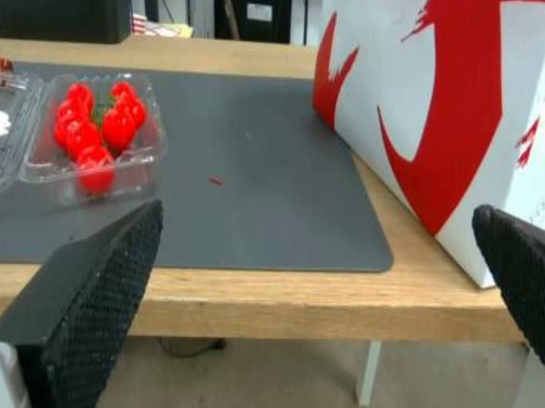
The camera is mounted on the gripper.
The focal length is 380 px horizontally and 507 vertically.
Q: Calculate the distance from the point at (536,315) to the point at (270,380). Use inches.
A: 46.3 inches or so.
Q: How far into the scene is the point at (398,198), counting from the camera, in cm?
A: Maybe 33.0 centimetres.
